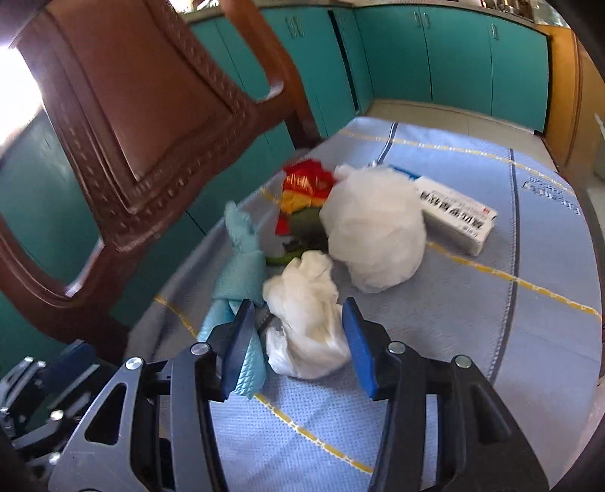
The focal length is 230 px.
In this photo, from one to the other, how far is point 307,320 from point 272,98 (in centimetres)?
24.4

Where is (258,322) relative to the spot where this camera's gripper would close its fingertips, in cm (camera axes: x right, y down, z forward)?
(-2.9, 1.5, 1.9)

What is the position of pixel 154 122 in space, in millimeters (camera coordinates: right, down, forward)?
(-120, -101, 145)

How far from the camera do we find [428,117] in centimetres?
110.4

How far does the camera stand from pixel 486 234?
0.12m

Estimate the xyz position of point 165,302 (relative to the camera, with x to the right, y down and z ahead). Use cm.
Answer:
(-11.5, 4.9, 17.2)

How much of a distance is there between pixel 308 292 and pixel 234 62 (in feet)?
2.41

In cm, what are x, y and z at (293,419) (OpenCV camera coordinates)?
(-0.4, 10.7, 11.3)

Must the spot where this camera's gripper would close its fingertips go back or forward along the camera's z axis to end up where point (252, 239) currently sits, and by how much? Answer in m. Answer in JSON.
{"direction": "forward", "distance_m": 0.041}

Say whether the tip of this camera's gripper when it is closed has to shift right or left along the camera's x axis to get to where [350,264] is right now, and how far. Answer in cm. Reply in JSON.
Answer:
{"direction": "right", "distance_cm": 2.9}

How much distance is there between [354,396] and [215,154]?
220 millimetres

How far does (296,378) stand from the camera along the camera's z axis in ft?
0.43

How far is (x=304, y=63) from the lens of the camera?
75.5 centimetres

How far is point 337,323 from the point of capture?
4.27 inches

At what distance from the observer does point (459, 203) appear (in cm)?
14.6

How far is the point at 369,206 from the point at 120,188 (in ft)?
0.58

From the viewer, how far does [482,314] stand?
113 mm

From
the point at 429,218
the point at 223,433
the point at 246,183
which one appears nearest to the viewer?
the point at 223,433

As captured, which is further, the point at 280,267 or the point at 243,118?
the point at 243,118

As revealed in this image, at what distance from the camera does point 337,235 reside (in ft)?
0.45

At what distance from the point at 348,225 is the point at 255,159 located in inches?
27.01

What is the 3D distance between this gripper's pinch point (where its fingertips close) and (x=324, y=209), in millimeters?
67

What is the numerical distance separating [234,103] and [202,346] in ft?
0.72

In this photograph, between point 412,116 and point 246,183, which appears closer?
point 246,183

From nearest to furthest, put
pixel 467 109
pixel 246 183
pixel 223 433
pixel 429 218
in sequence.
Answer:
pixel 223 433 → pixel 429 218 → pixel 246 183 → pixel 467 109

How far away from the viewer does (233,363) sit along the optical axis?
76 millimetres

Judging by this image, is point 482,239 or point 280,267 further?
point 280,267
